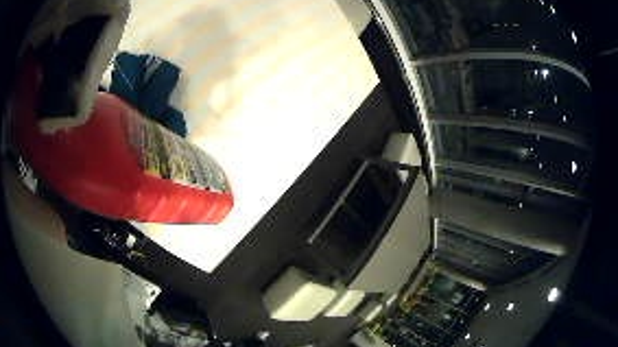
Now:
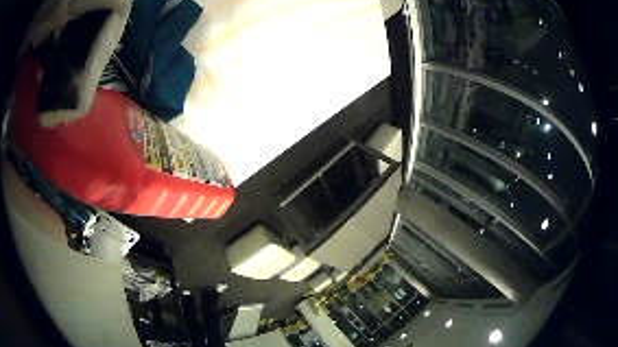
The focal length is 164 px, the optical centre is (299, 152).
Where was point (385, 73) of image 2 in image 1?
[374, 82]
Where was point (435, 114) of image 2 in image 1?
[440, 107]
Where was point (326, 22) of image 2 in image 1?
[299, 51]
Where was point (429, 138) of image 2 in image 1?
[443, 133]
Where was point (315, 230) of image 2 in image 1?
[351, 260]
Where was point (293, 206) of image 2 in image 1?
[322, 240]
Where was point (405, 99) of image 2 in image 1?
[405, 100]
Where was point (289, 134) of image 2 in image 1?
[292, 167]
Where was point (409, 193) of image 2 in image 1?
[440, 194]
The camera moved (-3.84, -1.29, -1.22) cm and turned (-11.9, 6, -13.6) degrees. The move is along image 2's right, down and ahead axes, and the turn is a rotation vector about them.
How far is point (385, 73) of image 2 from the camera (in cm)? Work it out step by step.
In image 1: (374, 82)
Lens distortion: too large to triangulate
Depth by eye: about 61.2 cm
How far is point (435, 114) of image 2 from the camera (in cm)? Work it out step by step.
In image 1: (440, 107)
Lens distortion: too large to triangulate
Depth by eye: about 200.3 cm
